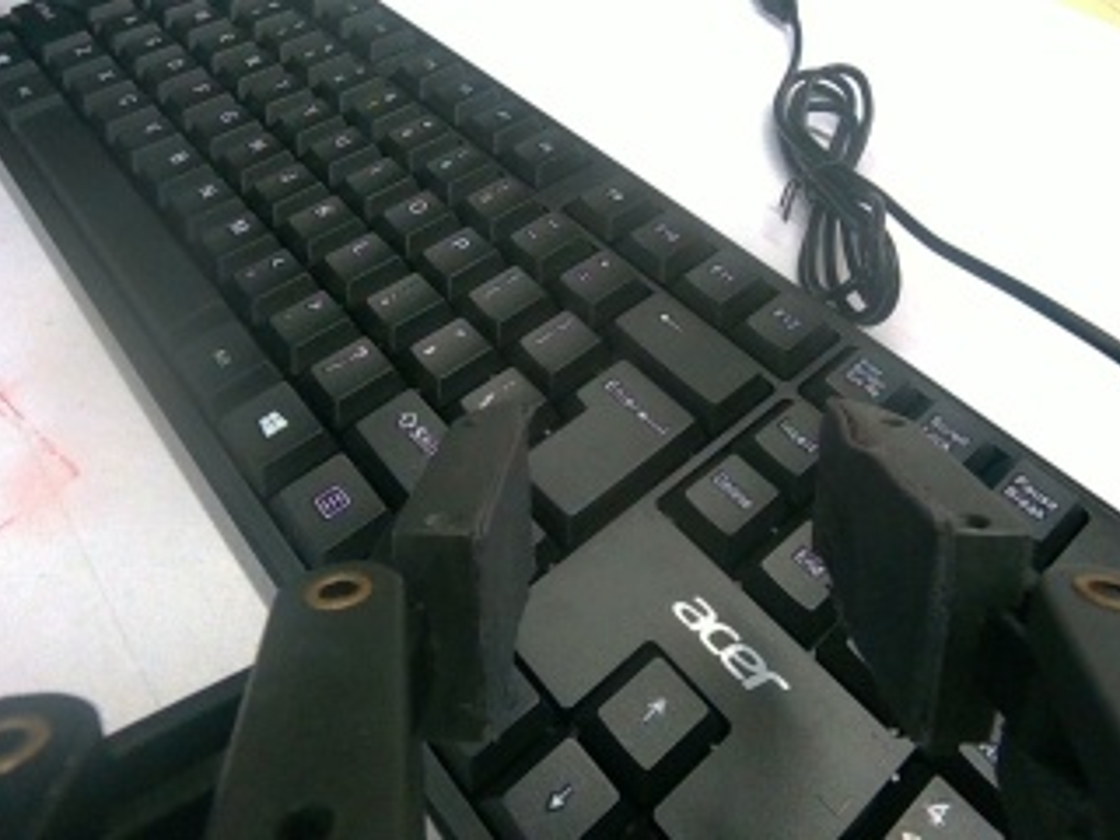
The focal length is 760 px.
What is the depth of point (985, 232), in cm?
22.5
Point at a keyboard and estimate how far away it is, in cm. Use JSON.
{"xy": [369, 257], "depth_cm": 18.0}
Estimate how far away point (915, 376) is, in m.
0.16
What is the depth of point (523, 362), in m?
0.16
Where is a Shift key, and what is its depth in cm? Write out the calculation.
Pixel: (628, 442)
Opposite edges: (575, 418), (636, 495)
Apparent span = sqrt((636 - 575)^2 + (495 - 418)^2) = 98 px
Physical span: about 2.0 cm
Depth = focal length * physical span / apparent span = 760 * 2.0 / 98 = 15.5 cm
